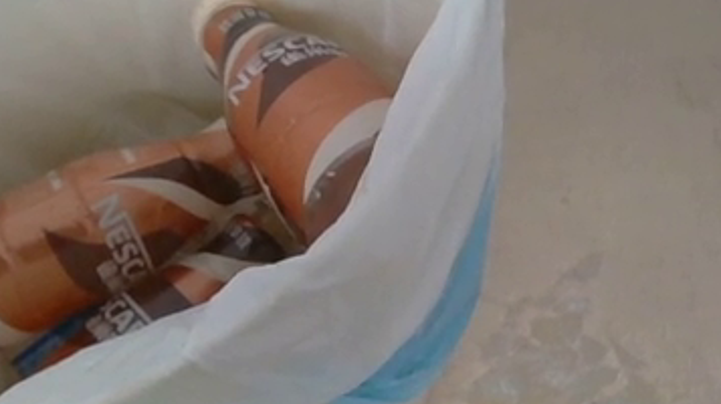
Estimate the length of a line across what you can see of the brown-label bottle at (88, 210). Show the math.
Actual size ≈ 5.5 cm
Opposite edges: (66, 166), (126, 287)
Apparent size = √((126 − 66)² + (287 − 166)²) = 135 px
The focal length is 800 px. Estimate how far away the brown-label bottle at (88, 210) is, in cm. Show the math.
Distance = focal length × actual size / apparent size = 800 × 5.5 / 135 = 32.6 cm
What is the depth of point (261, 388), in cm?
15.6
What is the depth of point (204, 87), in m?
0.41
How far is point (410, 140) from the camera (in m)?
0.16
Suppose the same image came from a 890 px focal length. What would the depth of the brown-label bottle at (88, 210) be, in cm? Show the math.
Distance = focal length × actual size / apparent size = 890 × 5.5 / 135 = 36.3 cm
